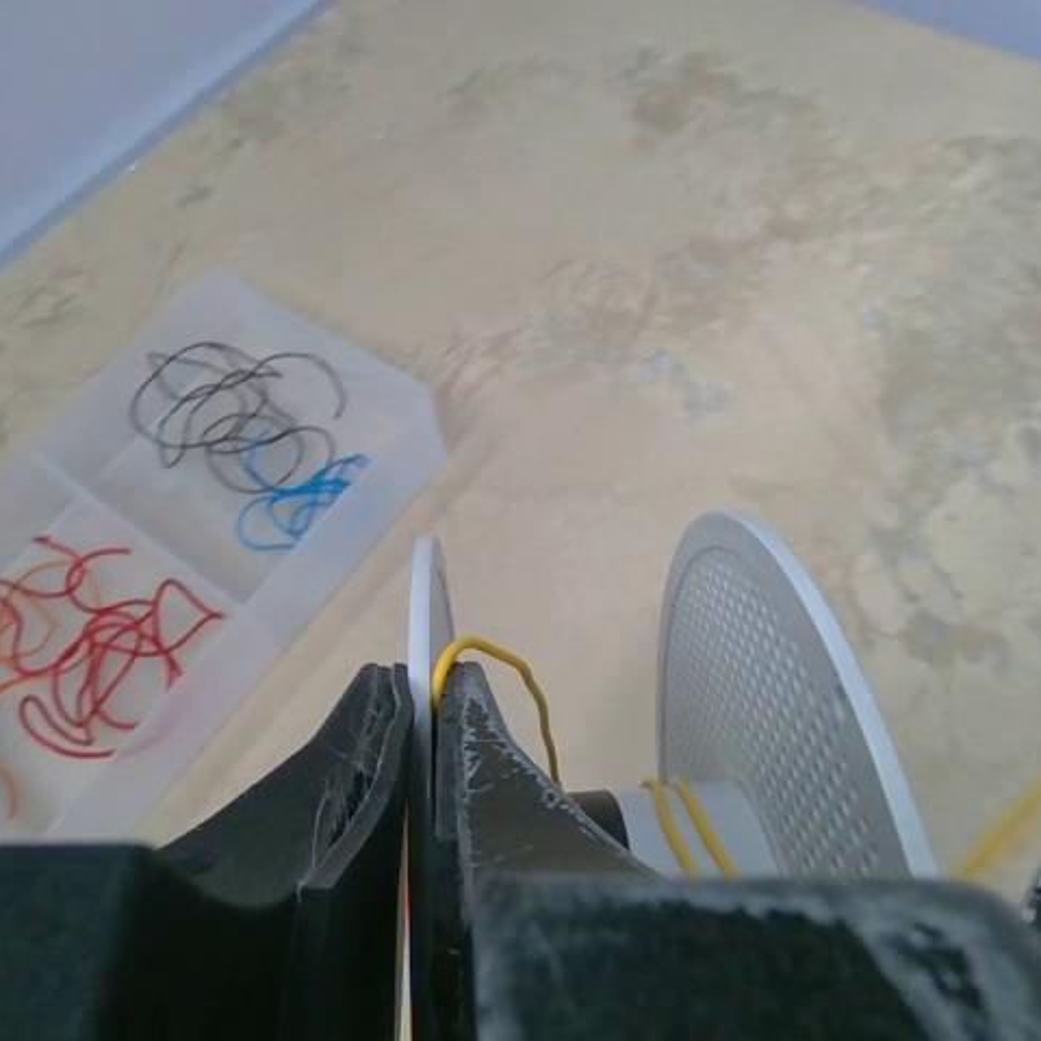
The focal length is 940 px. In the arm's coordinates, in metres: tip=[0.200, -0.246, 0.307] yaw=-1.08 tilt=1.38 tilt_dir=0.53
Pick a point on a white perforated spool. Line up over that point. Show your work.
White perforated spool: pixel (766, 725)
Going straight down, the gripper lands at: (559, 940)
Offset right in the picture: about 0.055 m
Offset up in the picture: about 0.000 m
Picture right, in the arm's axes = (cos(yaw), sin(yaw)) = (cos(-1.08), sin(-1.08)) = (0.471, -0.882)
Picture up, in the arm's axes = (-sin(yaw), cos(yaw)) = (0.882, 0.471)
Move = offset right * picture right + offset up * picture up = 0.055 * (0.471, -0.882) + 0.000 * (0.882, 0.471) = (0.026, -0.049) m
Goal = tip + move = (0.200, -0.246) + (0.026, -0.049) = (0.226, -0.295) m
Length of the move = sqrt(0.026^2 + (-0.049)^2) = 0.055 m
Already lined up (within 0.02 m)? 0.055 >= 0.02, so no
